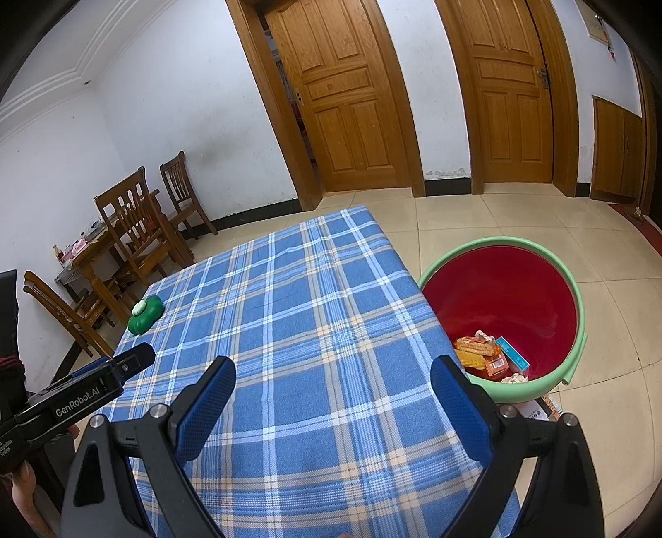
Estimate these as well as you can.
The red bucket located at (538, 286) nearer to the lens than pixel (262, 77)?
yes
The red bucket located at (538, 286) to pixel (262, 77), how far (m)? Roughly is fine. Just the number.
2.0
What distance is pixel (396, 121) from the camera at (m)? Roughly is fine. Just the number.
1.5
What is the true 3D distance from pixel (185, 121) to pixel (207, 193) (m)? Roughly is fine. Just the number.
0.8
